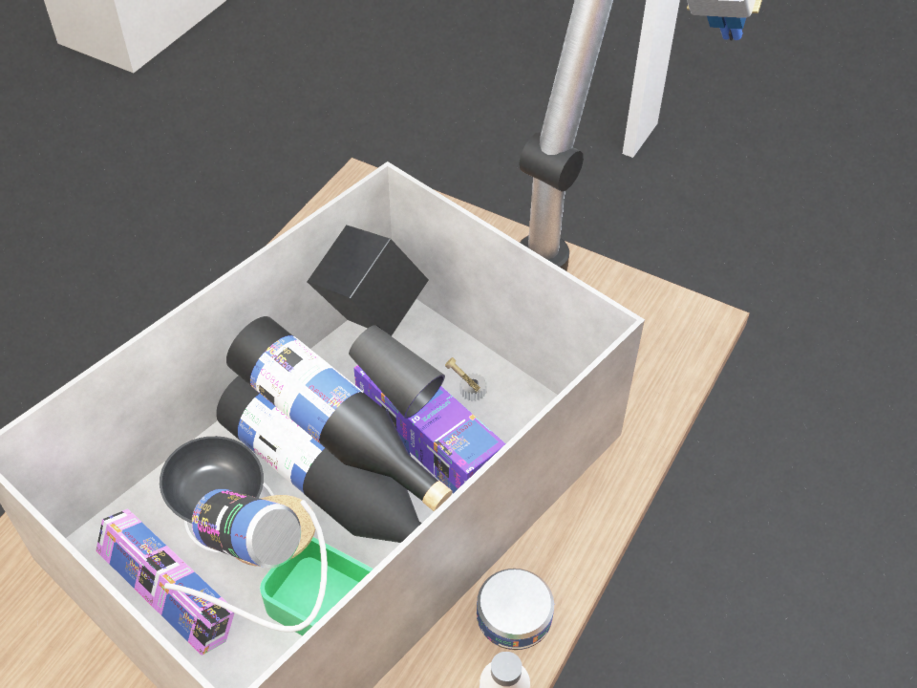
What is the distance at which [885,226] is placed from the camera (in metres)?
2.670

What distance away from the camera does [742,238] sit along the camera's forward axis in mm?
2641

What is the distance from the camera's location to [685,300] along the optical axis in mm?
1524

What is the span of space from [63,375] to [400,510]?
4.567 feet

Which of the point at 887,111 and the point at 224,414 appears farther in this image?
the point at 887,111

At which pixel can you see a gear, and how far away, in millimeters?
(470, 391), 1393 millimeters

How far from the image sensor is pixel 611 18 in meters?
3.247

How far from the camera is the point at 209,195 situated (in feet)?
8.960

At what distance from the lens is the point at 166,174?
9.126 feet

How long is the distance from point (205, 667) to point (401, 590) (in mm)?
260

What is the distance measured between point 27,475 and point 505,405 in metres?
0.578

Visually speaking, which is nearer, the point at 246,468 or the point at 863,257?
the point at 246,468

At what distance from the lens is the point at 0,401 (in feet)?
7.569

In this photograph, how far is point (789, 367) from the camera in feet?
7.807

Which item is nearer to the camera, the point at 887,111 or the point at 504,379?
the point at 504,379

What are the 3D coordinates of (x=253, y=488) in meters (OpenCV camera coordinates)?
(-0.239, 0.169, 1.265)

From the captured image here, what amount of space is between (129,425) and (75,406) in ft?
0.315

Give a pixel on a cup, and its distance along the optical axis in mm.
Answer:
(395, 371), 1255 mm

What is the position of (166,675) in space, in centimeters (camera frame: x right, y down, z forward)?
(-28.2, 32.0, 104.8)
